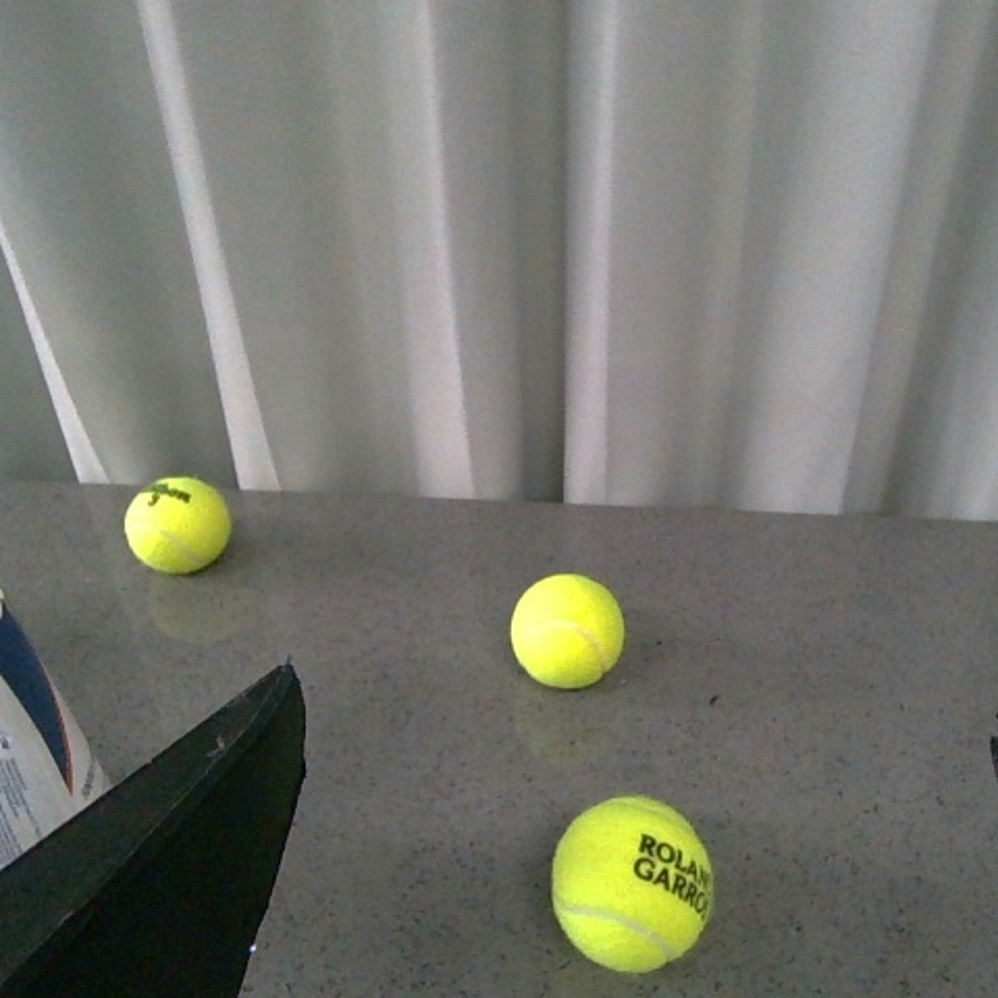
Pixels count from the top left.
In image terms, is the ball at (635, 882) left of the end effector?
No
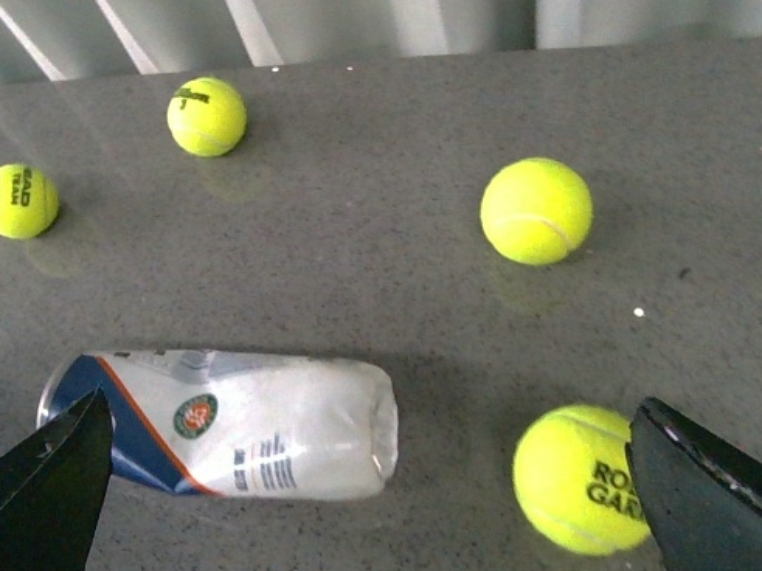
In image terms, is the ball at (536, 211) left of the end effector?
No
